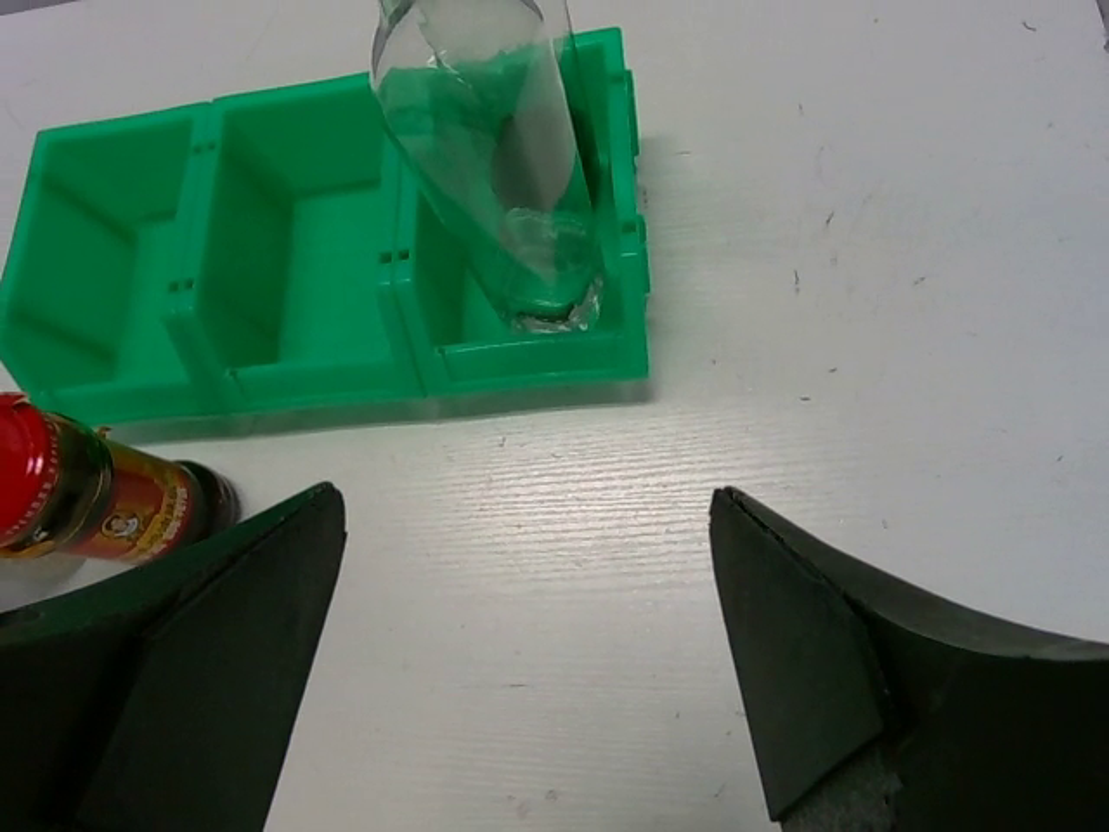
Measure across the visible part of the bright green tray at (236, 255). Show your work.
Physical size ≈ 18.5 cm
Edges: (302, 86), (336, 406)
Apparent size = √((336 - 302)² + (406 - 86)²) = 322 px
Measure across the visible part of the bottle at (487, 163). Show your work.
Physical size ≈ 6.8 cm
Edges: (416, 173), (577, 151)
Apparent size = √((577 - 416)² + (173 - 151)²) = 162 px
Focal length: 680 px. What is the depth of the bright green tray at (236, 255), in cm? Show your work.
Distance = focal length × physical size / apparent size = 680 × 18.5 / 322 = 39.1 cm
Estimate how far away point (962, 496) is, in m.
0.33
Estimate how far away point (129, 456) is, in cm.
32.6
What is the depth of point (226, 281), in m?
0.38
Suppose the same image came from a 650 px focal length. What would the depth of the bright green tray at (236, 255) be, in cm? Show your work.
Distance = focal length × physical size / apparent size = 650 × 18.5 / 322 = 37.3 cm
